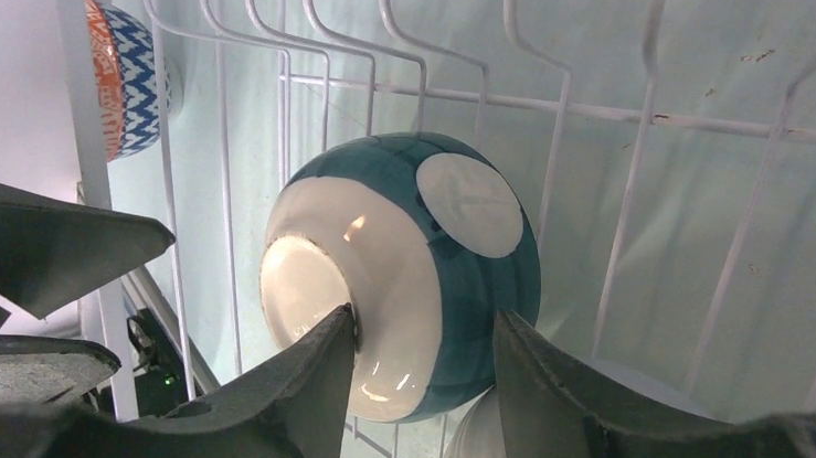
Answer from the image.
camera to the bowl @ (401, 235) distance pls
Measure in m. No need to be exact.
0.14 m

